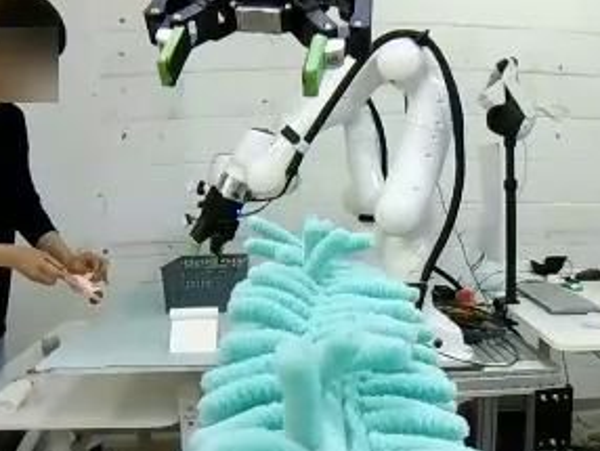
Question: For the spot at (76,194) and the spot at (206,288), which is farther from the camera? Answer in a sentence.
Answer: Looking at the spot at (76,194) and the spot at (206,288), the one further back is the spot at (76,194).

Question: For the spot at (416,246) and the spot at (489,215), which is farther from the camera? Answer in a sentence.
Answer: Looking at the spot at (416,246) and the spot at (489,215), the one further back is the spot at (489,215).

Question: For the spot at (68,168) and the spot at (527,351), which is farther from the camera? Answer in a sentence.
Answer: Looking at the spot at (68,168) and the spot at (527,351), the one further back is the spot at (68,168).

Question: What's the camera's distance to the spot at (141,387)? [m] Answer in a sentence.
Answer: Seen from the camera, the spot at (141,387) lies at a depth of 1.76m.

